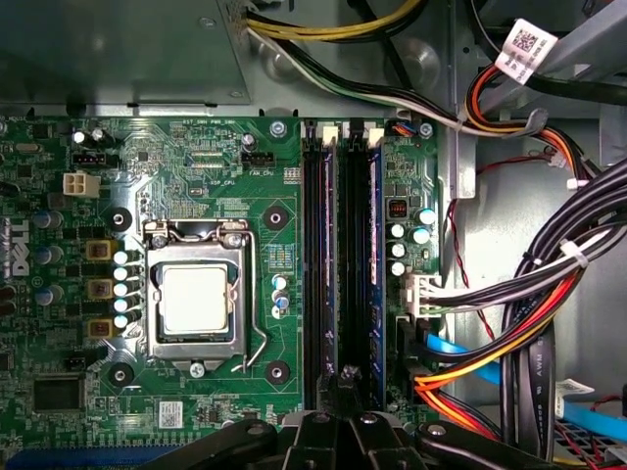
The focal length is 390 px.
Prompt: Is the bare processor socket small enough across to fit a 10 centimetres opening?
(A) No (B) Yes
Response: B

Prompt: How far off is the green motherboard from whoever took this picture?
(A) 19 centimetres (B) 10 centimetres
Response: A

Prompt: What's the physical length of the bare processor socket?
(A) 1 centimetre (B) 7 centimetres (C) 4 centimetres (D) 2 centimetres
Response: B

